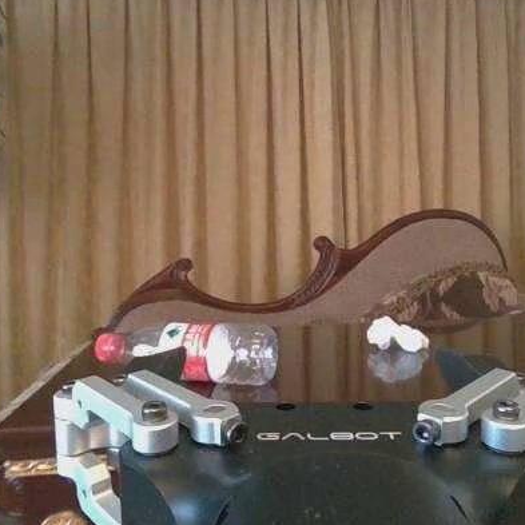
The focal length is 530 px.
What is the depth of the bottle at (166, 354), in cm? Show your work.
True span: about 20.3 cm
Edges: (95, 354), (277, 354)
Span in the image = 277 - 95 = 182 px
Depth = focal length * true span / span in the image = 530 * 20.3 / 182 = 59.1 cm
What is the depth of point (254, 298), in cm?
263.1
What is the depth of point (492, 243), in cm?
224.6
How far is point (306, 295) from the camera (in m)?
2.107
